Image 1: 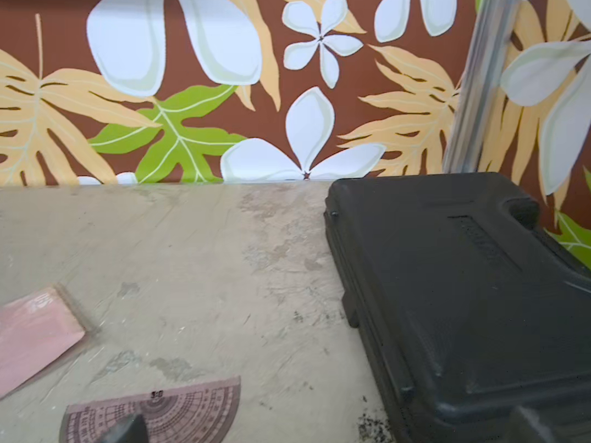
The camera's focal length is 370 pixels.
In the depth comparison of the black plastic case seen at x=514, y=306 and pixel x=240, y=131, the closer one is the black plastic case seen at x=514, y=306.
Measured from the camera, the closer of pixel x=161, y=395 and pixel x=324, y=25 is pixel x=161, y=395.
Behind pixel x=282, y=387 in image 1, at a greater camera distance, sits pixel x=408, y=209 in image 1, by 5.7cm.
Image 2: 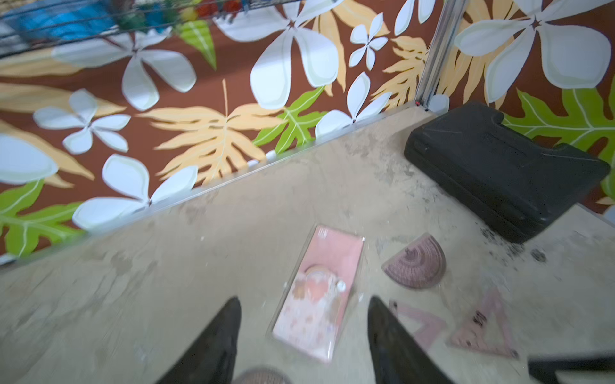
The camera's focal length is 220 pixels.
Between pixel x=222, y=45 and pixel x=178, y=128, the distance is 15.0cm.
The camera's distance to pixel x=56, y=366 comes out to 26.8cm.
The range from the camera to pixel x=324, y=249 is 34.1cm.
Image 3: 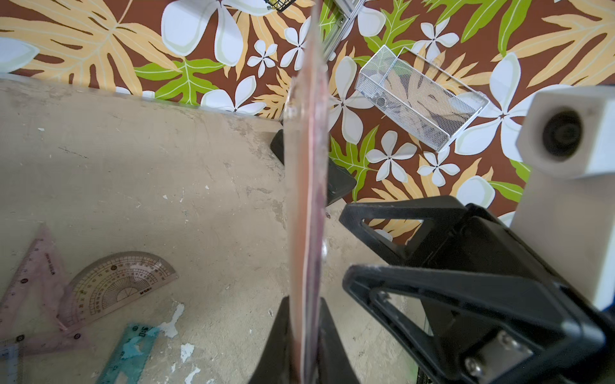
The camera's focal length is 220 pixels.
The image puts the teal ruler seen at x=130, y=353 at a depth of 20.3cm.
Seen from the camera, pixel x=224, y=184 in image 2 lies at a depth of 44.2cm.
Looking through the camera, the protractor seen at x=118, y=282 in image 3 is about 23.0cm away.
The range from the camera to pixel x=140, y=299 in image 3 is 23.2cm.
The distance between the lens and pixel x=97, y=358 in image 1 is 26.2cm.
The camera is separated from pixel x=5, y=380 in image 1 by 24.8cm.
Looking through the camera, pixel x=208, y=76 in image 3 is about 53.8cm away.
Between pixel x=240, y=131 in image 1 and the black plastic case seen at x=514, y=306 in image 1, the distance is 38.1cm.
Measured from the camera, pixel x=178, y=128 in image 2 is 37.7cm away.
